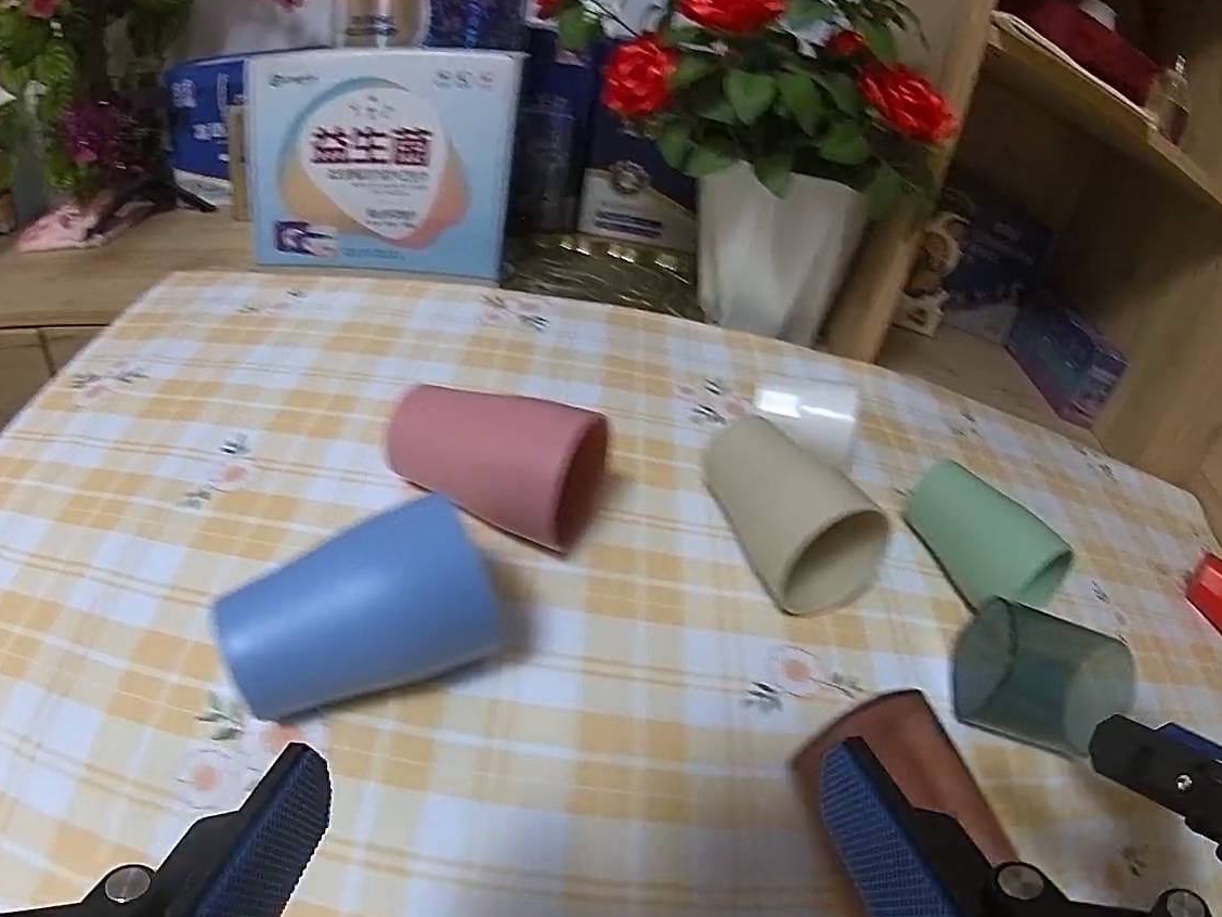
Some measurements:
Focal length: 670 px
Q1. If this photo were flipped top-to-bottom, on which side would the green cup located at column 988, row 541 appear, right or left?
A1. Right.

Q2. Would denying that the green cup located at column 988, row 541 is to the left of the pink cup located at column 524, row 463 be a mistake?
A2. No.

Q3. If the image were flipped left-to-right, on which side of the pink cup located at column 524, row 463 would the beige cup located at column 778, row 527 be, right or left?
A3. Left.

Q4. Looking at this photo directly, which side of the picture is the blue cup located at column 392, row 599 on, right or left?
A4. Left.

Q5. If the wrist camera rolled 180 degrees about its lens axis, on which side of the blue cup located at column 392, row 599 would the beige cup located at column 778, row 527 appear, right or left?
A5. Left.

